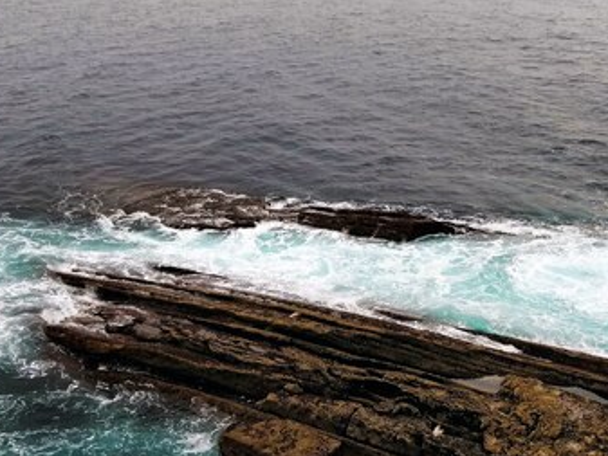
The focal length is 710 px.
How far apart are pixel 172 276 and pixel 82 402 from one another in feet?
32.6

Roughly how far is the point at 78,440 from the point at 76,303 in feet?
34.3

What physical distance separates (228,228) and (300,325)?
14.2 m

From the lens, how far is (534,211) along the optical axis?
158 feet

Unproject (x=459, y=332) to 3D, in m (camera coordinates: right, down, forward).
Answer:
(7.85, 5.28, 35.70)

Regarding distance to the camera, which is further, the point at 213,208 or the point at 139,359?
the point at 213,208

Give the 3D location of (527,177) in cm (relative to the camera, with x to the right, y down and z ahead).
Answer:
(1705, -385, 5346)

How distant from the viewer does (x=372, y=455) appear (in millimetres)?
28069

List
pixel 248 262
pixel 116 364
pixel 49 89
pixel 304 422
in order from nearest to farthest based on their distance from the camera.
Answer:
pixel 304 422 → pixel 116 364 → pixel 248 262 → pixel 49 89

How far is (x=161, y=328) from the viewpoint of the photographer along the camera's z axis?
36189mm

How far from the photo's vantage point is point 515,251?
43263mm

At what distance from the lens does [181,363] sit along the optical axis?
3411 cm

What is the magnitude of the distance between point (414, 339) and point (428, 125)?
118 ft

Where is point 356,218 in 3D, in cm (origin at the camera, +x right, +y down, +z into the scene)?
(349, -60, 4707)

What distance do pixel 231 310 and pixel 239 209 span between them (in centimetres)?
1441

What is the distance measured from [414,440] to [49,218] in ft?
104

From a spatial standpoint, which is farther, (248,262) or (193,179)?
(193,179)

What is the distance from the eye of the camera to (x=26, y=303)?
132 ft

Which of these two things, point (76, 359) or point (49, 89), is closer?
point (76, 359)

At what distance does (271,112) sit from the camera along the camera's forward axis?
69.8 metres

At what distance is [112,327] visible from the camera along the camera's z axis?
3675cm

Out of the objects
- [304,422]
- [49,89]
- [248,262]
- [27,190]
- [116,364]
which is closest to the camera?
[304,422]

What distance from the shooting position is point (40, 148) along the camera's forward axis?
60.1 metres
